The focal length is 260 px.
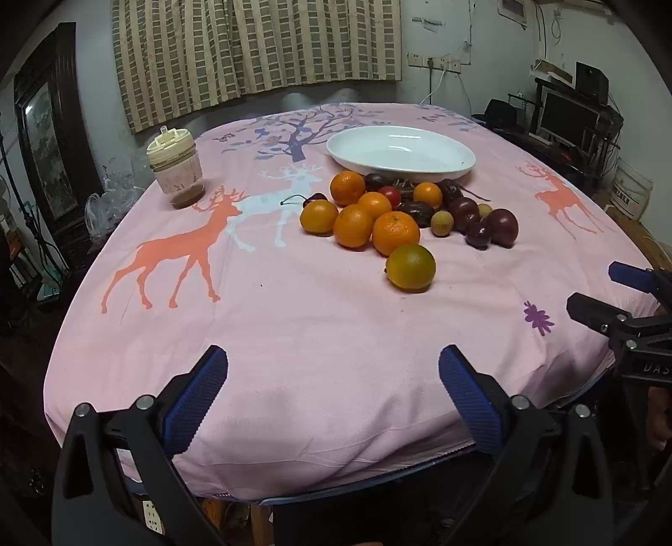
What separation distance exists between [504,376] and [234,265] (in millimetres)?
254

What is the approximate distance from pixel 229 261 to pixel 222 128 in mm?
724

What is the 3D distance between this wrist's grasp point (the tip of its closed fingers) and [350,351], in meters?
0.041

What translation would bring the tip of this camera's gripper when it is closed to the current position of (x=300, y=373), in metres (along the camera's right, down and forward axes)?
(-0.020, 0.028, 0.028)

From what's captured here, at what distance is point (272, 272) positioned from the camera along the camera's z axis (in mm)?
238

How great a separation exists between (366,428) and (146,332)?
0.208m

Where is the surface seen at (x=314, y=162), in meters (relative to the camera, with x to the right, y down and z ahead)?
(-0.032, -0.200, 0.423)

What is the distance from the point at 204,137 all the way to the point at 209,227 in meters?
0.566

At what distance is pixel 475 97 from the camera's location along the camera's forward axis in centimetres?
110.4

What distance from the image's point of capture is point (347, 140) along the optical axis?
44.4 centimetres

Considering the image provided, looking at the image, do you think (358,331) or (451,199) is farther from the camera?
(451,199)

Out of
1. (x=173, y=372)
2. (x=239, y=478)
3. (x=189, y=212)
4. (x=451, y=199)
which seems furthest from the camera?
(x=189, y=212)

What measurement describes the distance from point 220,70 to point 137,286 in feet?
3.485

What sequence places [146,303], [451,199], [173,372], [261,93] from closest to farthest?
1. [173,372]
2. [146,303]
3. [451,199]
4. [261,93]

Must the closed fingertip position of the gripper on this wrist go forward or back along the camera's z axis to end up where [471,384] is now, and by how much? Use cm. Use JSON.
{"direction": "back", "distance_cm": 5.4}

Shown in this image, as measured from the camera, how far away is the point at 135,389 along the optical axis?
0.150 metres

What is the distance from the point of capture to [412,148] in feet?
1.456

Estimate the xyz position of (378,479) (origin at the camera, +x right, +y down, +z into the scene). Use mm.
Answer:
(34, 150, 145)

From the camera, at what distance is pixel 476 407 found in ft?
0.232

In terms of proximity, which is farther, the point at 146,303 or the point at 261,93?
the point at 261,93

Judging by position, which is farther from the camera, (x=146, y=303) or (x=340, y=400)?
(x=146, y=303)

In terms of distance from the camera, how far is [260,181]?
38.6 cm

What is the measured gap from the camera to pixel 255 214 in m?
0.315

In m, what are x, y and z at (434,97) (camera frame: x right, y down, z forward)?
(0.574, -1.009, 1.115)

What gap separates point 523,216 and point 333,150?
312mm

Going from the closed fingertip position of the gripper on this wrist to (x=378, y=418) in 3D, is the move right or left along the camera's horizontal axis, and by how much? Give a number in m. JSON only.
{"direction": "right", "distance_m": 0.027}

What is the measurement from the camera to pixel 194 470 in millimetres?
118
